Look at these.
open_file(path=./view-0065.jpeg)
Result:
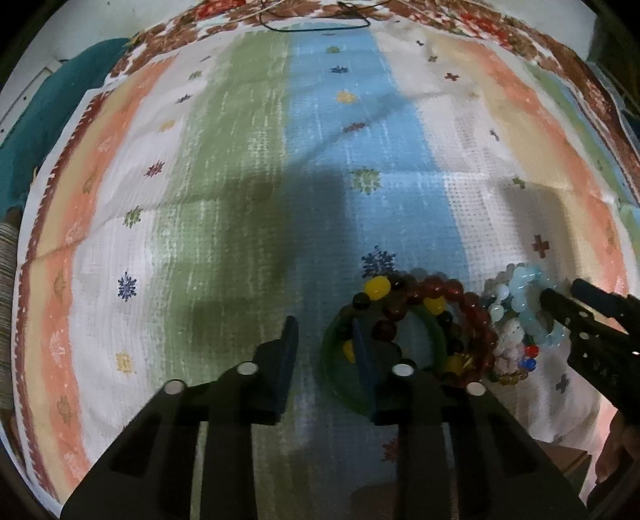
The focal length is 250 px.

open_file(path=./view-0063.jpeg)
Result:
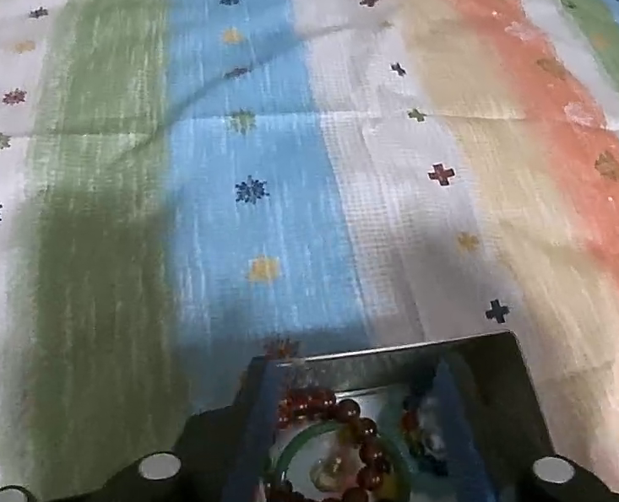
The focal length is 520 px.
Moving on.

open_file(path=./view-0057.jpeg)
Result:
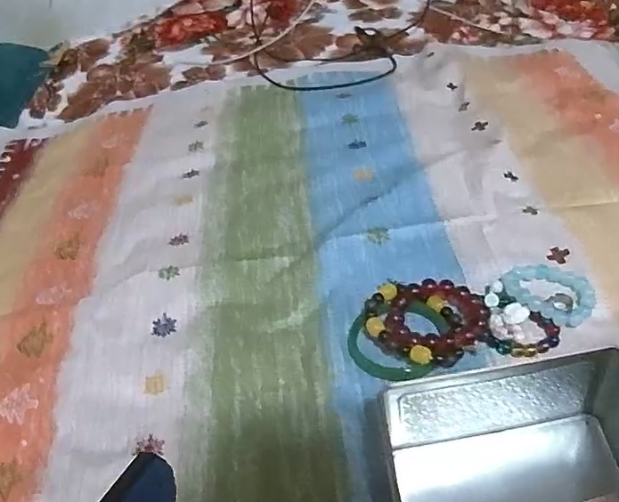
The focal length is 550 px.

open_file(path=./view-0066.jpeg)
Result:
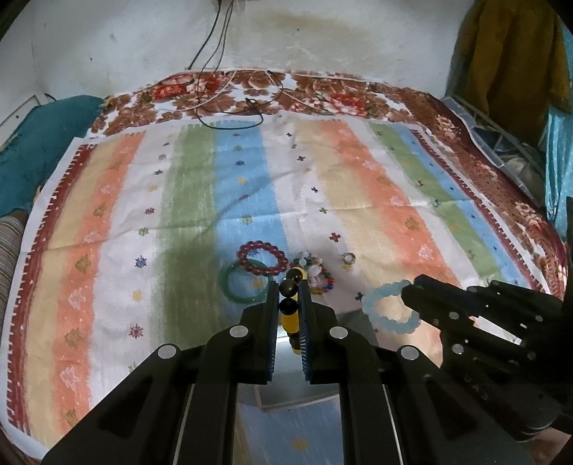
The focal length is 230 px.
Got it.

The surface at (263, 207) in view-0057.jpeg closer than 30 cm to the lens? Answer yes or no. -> No
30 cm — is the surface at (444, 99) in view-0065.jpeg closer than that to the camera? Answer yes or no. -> Yes
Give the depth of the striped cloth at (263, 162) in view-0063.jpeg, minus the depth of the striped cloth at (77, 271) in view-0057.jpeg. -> -15.1 cm
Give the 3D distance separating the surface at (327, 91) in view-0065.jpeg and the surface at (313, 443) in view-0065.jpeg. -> About 28.6 cm
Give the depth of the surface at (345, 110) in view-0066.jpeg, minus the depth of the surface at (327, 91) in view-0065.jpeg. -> 54.9 cm
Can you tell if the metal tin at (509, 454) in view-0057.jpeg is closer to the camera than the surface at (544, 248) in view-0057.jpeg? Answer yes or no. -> Yes
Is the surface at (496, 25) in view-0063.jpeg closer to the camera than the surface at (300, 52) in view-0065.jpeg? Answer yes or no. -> No
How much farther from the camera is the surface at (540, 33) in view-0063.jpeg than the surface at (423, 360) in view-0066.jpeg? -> 47.9 cm
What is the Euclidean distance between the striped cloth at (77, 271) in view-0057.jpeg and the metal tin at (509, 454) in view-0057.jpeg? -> About 42.7 cm
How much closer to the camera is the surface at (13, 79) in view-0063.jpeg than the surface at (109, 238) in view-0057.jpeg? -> 18.1 cm
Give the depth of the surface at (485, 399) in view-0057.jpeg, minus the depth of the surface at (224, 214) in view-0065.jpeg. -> 12.9 cm
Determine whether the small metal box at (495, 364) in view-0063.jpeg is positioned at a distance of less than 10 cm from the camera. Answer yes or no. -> No
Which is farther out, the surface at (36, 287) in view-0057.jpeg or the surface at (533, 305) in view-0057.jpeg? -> The surface at (36, 287) in view-0057.jpeg
